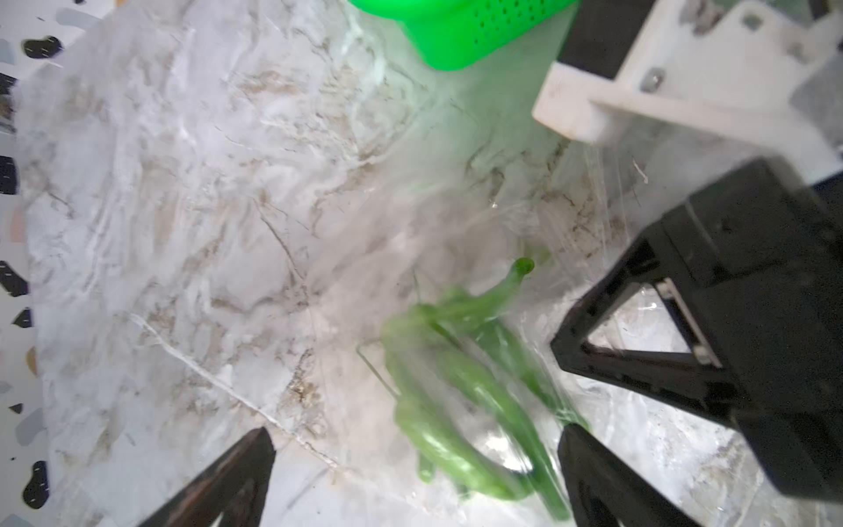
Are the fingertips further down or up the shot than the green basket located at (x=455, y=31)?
Down.

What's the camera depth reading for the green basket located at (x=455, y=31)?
Roughly 7.3 inches.

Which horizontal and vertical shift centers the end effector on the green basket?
Right 1.0 inches, up 5.2 inches.

